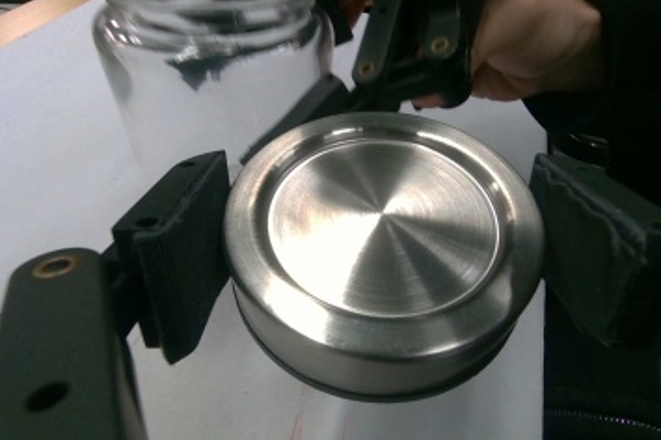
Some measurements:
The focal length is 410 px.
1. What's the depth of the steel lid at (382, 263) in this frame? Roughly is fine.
I'd say 9 centimetres.
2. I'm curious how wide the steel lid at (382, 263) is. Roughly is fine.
About 7 centimetres across.
